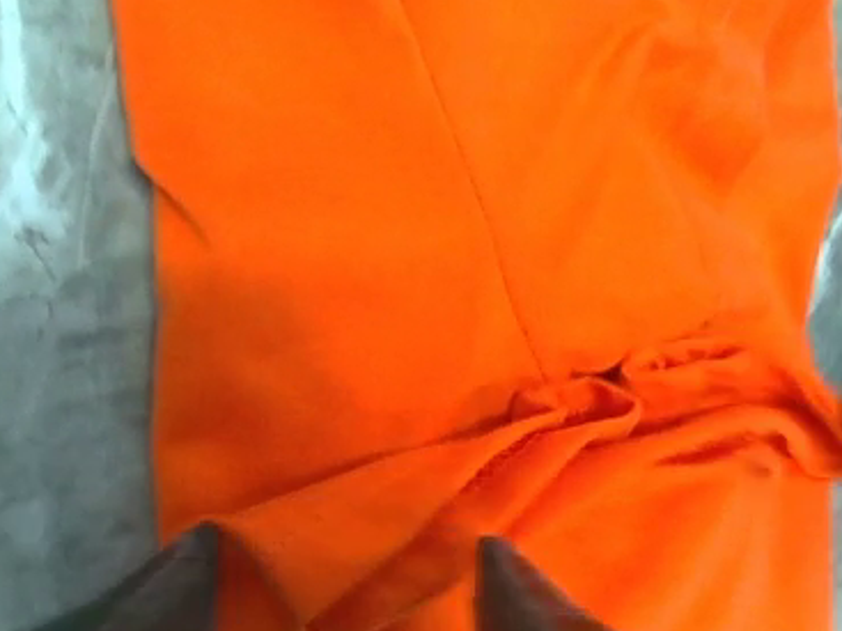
tool tip to the orange cloth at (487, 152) along axis = 88 millimetres.
the orange cloth left or right of hand = Right.
